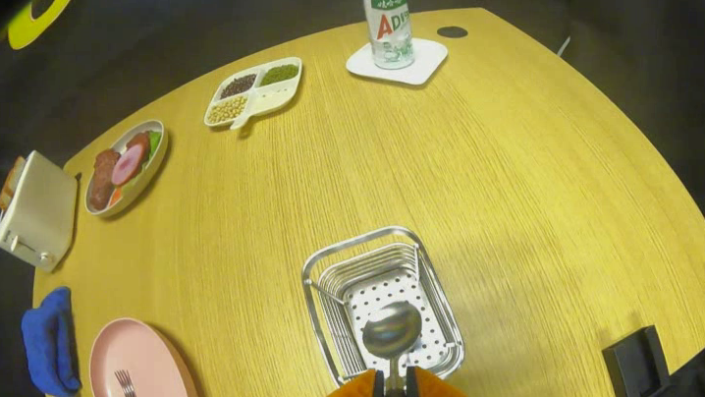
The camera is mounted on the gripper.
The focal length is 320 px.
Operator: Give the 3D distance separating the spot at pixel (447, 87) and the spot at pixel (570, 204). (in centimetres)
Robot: The distance is about 25.9 cm.
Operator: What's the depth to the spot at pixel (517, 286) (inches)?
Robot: It's 9.6 in away.
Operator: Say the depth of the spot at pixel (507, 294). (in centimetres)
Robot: Close to 24.3 cm.
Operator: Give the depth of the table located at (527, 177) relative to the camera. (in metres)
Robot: 0.311 m, roughly.
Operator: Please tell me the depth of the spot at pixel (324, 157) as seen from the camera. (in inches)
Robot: That's 15.4 in.
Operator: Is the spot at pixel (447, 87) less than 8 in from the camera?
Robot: nope
